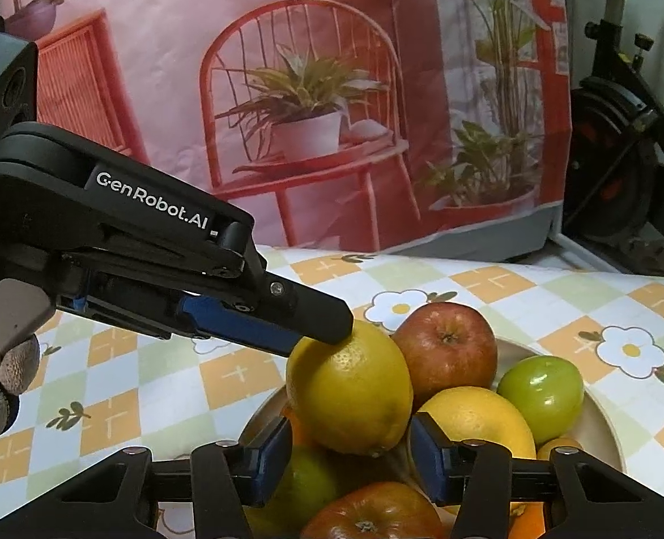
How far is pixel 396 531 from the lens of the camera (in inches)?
4.64

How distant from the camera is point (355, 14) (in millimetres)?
729

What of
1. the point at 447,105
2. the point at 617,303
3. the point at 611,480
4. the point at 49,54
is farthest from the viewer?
the point at 447,105

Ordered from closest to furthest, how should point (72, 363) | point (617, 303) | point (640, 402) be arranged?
1. point (640, 402)
2. point (617, 303)
3. point (72, 363)

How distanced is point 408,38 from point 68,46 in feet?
2.18

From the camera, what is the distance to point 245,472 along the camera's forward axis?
8.8 centimetres

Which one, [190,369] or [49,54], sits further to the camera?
[49,54]

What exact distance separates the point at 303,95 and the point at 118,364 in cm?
62.9

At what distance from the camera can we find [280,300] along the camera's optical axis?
0.463 feet

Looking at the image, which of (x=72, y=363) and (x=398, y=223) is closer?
(x=72, y=363)

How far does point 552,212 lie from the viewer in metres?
1.11

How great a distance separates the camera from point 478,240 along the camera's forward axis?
1068mm

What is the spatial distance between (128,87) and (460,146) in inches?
28.33

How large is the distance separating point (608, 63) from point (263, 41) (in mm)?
878

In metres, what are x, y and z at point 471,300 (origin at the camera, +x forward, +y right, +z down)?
(0.320, 0.110, 0.023)

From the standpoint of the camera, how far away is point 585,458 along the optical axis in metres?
0.07

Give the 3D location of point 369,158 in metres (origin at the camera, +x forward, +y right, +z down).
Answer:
(0.879, 0.076, -0.238)

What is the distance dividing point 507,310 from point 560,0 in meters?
1.00

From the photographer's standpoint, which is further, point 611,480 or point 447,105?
point 447,105

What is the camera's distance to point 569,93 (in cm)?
93.0

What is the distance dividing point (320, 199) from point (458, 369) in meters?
0.73

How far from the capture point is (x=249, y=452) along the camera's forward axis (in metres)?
0.10

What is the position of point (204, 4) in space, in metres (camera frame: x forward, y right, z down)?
(0.638, -0.234, -0.492)
